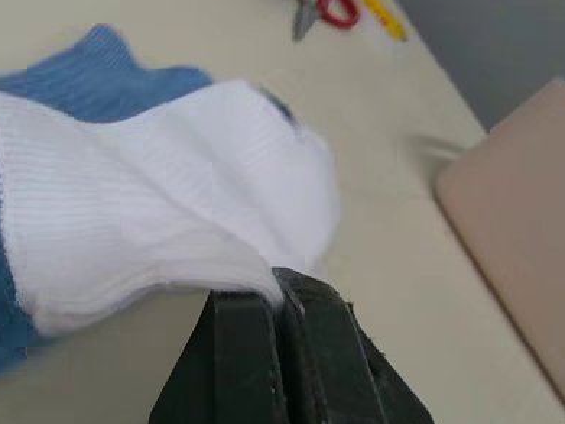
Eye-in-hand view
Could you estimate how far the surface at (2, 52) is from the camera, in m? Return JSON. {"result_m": 0.180}
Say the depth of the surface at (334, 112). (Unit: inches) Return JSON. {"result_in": 14.6}
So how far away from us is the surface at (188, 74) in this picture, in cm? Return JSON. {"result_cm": 22.8}
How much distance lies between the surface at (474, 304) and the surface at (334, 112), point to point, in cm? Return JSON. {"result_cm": 14.4}
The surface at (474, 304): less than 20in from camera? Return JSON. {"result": true}
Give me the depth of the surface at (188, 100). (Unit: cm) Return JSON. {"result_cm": 20.3}
